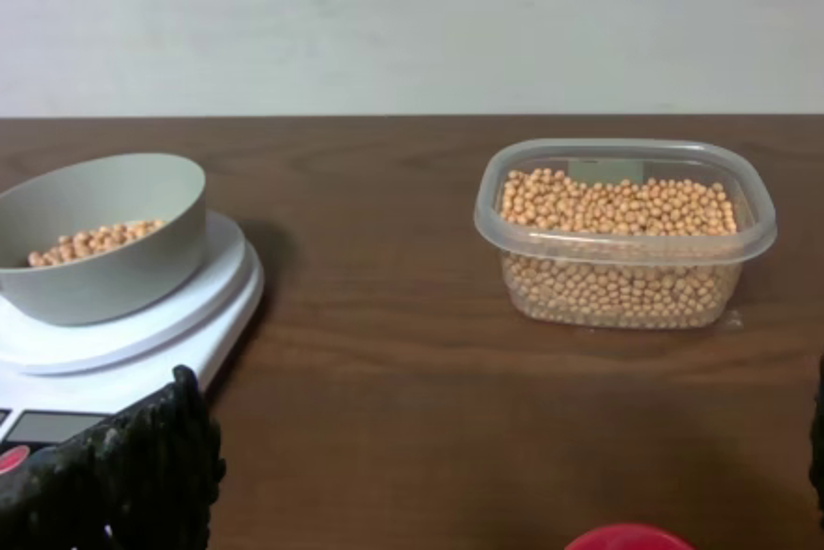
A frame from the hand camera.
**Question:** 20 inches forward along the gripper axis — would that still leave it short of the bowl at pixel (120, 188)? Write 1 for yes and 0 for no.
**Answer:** 0

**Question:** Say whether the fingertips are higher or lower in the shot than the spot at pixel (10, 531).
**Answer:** higher

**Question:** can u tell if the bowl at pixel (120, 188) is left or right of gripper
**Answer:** left

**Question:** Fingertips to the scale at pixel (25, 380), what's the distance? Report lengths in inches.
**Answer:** 12.5 inches

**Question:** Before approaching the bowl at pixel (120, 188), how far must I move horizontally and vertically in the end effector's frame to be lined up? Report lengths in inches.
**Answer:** 9.3 inches left / 2.8 inches down

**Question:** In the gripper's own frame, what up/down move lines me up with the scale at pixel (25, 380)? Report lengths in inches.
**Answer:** 5.1 inches down

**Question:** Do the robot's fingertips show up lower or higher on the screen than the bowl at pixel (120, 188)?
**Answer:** lower

